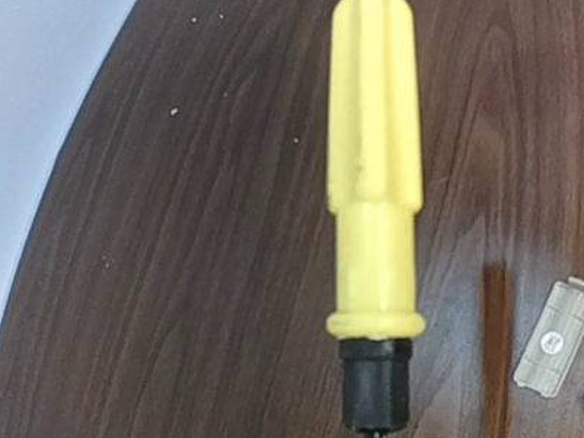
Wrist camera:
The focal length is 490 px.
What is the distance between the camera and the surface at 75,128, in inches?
Maybe 19.3 in.
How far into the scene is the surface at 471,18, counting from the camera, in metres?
Looks like 0.309 m.
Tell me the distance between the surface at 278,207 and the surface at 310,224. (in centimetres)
Straight line: 2.9 cm.
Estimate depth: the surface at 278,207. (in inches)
12.7 in or so.
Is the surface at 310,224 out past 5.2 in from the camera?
Yes
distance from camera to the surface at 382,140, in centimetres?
Its depth is about 9.6 cm.
